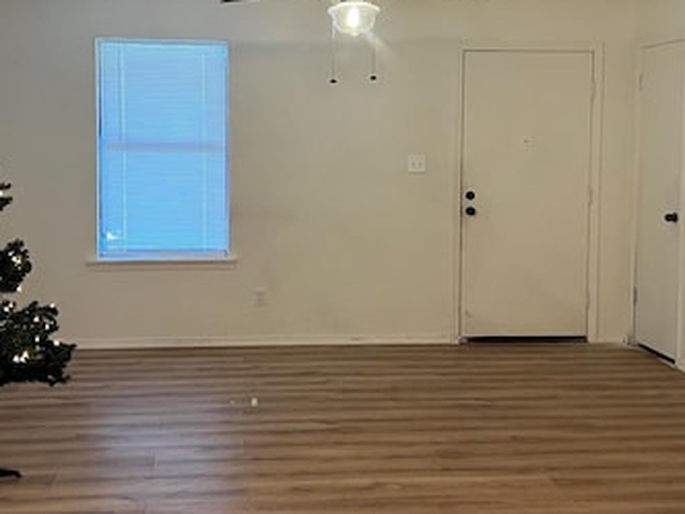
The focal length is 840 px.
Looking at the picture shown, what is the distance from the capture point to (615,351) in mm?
5989

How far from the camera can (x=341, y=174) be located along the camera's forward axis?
591cm

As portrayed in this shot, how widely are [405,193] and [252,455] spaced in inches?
103

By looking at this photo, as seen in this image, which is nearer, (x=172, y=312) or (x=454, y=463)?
(x=454, y=463)

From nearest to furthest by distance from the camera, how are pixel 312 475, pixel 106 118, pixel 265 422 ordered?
pixel 312 475 → pixel 265 422 → pixel 106 118

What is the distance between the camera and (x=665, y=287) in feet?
18.8

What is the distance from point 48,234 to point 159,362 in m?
1.18

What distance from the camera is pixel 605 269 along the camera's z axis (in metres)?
6.20

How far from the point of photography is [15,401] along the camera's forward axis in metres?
4.69

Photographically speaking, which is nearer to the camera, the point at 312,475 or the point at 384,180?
the point at 312,475

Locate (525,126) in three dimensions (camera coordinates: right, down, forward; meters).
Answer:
(1.31, -0.94, 6.01)

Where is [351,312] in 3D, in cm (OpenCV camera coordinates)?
(6, 39, 606)

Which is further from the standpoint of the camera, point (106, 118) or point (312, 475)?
point (106, 118)

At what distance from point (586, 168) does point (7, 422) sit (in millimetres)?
4207

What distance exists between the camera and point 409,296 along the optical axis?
6.09 metres

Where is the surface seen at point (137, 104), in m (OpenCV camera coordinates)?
(-1.41, -1.05, 5.65)

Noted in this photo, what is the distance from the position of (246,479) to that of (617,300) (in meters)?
3.59

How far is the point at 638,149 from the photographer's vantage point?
6.02 metres

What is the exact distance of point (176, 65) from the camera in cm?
567

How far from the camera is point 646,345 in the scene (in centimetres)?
601

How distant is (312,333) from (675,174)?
2.67 m

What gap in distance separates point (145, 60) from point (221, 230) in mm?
1280

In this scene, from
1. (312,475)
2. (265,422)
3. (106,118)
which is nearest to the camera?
(312,475)
